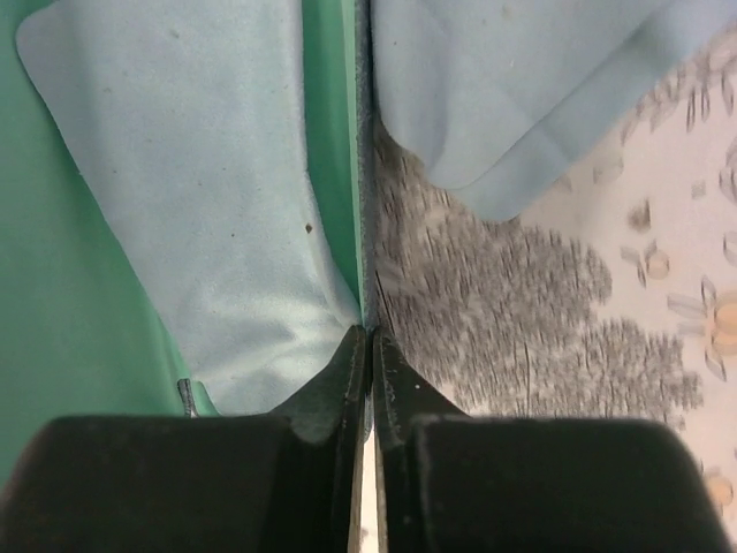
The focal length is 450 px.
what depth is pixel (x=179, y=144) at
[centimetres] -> Looks like 14.7 centimetres.
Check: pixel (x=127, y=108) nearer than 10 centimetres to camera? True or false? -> false
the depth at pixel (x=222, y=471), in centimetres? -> Close to 3.1 centimetres.
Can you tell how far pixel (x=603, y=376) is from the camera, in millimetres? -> 135 millimetres, roughly.
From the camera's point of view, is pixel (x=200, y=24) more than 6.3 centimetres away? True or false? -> true
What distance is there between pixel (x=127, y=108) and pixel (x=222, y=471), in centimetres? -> About 15.3 centimetres, straight-line.
